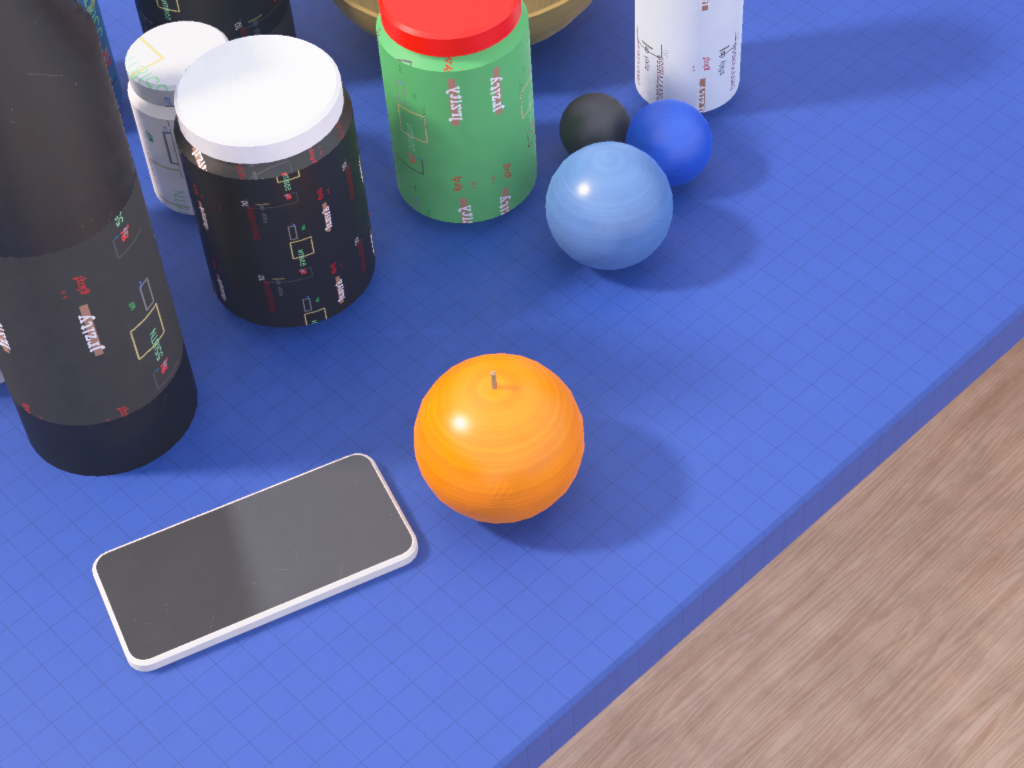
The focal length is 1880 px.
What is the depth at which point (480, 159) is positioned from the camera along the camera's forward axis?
98.6cm

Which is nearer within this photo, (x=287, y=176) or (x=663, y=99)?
(x=287, y=176)

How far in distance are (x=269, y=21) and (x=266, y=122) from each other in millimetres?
202

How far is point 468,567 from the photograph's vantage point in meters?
0.881

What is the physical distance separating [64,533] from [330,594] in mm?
138

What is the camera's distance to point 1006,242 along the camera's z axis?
3.273 ft

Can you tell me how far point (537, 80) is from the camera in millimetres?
1101

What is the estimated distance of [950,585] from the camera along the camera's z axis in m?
1.918

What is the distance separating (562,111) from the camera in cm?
108.3

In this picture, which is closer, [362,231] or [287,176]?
[287,176]

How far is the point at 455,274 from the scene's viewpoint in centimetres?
100.4

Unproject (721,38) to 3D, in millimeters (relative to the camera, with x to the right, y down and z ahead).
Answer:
(115, -190, 1032)

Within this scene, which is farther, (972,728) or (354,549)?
(972,728)

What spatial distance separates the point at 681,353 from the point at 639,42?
0.199 metres

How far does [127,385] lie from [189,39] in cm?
21.1

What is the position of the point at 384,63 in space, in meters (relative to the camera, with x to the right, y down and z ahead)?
(-0.065, -0.164, 0.963)

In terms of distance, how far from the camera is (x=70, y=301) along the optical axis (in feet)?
2.736
